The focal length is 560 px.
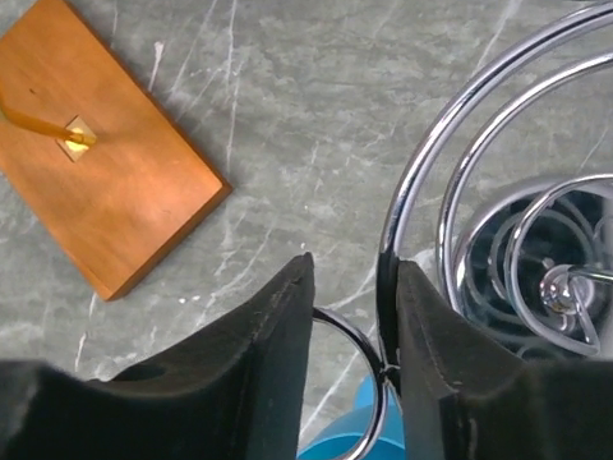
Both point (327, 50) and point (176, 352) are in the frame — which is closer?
point (176, 352)

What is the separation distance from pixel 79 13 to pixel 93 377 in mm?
278

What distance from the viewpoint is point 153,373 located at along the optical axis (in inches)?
3.03

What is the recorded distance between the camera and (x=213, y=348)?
0.089 metres

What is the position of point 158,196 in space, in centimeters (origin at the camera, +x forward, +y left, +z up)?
(40.5, 10.2, 2.4)

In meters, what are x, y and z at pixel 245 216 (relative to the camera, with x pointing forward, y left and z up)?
(0.409, 0.043, 0.010)

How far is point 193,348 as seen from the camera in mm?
90

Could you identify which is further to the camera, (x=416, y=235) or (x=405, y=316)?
(x=416, y=235)

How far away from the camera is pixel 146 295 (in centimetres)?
42.7

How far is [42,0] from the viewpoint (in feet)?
1.434

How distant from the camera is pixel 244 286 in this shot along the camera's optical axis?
16.03 inches

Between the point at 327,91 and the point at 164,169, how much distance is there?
12.9 centimetres

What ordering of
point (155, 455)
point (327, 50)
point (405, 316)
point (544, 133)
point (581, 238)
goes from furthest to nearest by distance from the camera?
point (327, 50) → point (544, 133) → point (581, 238) → point (405, 316) → point (155, 455)

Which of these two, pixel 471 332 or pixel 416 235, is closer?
pixel 471 332

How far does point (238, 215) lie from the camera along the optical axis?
16.18 inches

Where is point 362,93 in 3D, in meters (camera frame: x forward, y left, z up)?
(0.390, -0.040, 0.097)

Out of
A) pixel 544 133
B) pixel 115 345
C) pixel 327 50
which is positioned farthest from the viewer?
pixel 115 345

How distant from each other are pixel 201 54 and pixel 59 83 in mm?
106

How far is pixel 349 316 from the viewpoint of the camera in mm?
386

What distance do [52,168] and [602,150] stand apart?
39.0 centimetres

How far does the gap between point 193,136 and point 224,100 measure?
35 mm

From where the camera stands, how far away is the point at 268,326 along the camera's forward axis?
9.7cm

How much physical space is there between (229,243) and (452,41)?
0.215m
